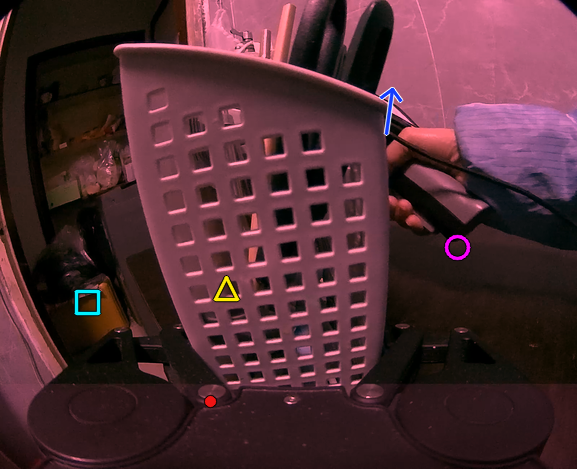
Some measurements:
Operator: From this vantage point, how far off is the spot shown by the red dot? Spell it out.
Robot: six centimetres
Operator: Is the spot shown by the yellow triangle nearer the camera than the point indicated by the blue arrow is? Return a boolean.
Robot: true
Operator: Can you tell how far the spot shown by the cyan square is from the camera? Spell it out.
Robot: one hundred nineteen centimetres
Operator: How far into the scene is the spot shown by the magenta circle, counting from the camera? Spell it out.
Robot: thirty centimetres
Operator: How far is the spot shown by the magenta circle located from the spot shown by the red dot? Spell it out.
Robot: thirty-four centimetres
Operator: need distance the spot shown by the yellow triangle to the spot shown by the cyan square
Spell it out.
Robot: one hundred sixty-one centimetres
